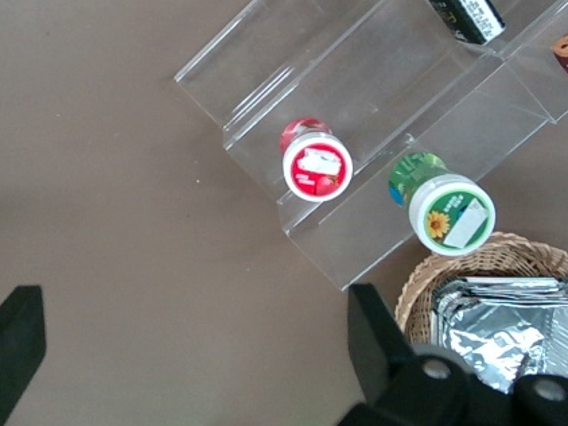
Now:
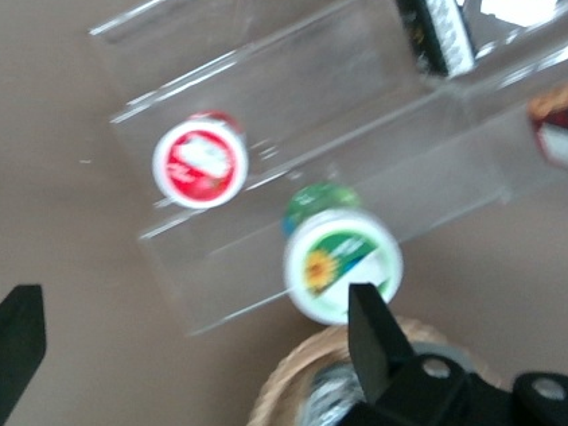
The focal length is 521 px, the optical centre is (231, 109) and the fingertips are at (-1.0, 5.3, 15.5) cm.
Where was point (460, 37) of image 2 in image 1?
[486, 10]
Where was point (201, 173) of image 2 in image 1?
[321, 175]
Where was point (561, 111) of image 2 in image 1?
out of view
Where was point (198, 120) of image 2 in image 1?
[303, 134]
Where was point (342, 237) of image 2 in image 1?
[448, 197]
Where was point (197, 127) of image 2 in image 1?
[308, 142]
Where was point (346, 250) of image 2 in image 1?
[453, 205]
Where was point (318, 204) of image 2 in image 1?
[417, 173]
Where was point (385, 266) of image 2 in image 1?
[483, 208]
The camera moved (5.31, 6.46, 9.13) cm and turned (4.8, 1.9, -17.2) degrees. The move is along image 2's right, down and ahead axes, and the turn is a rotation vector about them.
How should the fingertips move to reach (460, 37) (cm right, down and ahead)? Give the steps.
In image 1: (486, 10)
Lens distortion: small
With the camera's turn undone = (486, 10) rotated by (-4.8, -1.9, 17.2) degrees = (475, 130)
Parallax in y = 130 - 37 = 93 px
Pixels from centre = 130 - 109 = 21 px
Depth = (focal length × move down - pixels from centre × move ahead) / parallax = (521 × 6.46 - 21 × 9.13) / 93 = (3365.66 - 191.73) / 93 = 3173.93 / 93 = 34.1 cm
Right of the camera ≈ 15.2 cm
Down from the camera ≈ -4.8 cm
From the fingertips = (right, down, depth) - fingertips = (15.2, -4.8, 34.1) - (-1.0, 5.3, 15.5) = (16.2, -10.1, 18.6) cm
If I closed now, would that point be between the fingertips? no
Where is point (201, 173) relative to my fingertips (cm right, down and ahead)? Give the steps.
In image 1: (321, 175)
Lens distortion: small
With the camera's turn undone = (321, 175) rotated by (-4.8, -1.9, 17.2) degrees = (275, 240)
Parallax in x = 275 - 201 = 74 px
Pixels from centre = 275 - 231 = 44 px
Depth = (focal length × move right - pixels from centre × move ahead) / parallax = (521 × 5.31 - 44 × 9.13) / 74 = (2766.51 - 401.72) / 74 = 2364.79 / 74 = 32.0 cm
Right of the camera = (x - centre x) × depth / focal length = (201 - 231) × 32.0 / 521 = -1.8 cm
Down from the camera = (y - centre y) × depth / focal length = (173 - 109) × 32.0 / 521 = 3.9 cm
From the fingertips = (right, down, depth) - fingertips = (-1.8, 3.9, 32.0) - (-1.0, 5.3, 15.5) = (-0.8, -1.4, 16.5) cm
If I closed now, would that point be between the fingertips? no
